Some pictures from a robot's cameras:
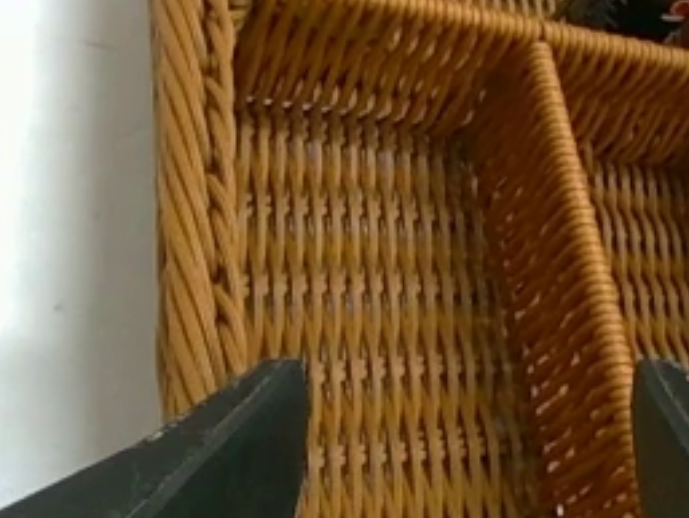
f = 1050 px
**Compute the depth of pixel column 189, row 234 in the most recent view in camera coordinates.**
0.229 m.

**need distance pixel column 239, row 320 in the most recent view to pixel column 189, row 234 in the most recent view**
0.021 m.

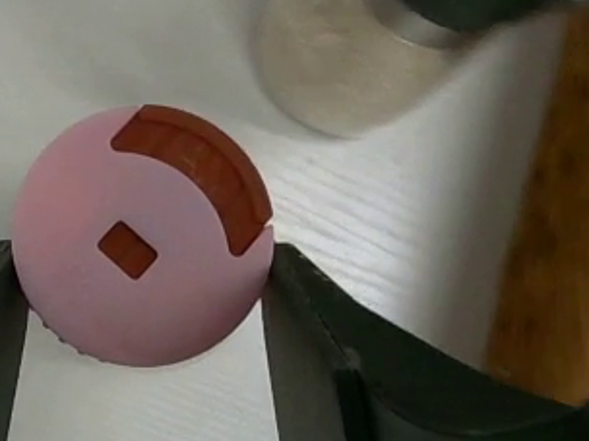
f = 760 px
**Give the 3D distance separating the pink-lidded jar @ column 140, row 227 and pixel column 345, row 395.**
0.056 m.

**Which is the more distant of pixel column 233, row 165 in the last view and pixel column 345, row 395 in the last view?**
Pixel column 233, row 165 in the last view.

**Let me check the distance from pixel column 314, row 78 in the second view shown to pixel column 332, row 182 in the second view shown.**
0.047 m.

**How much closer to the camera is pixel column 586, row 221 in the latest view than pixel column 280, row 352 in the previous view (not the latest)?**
0.042 m.

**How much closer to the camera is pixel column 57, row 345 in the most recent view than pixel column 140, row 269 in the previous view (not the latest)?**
0.053 m.

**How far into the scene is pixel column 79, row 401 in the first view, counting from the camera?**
0.269 m.

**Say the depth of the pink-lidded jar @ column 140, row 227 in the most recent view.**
0.129 m.

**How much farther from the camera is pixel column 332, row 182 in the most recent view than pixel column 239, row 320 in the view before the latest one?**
0.047 m.

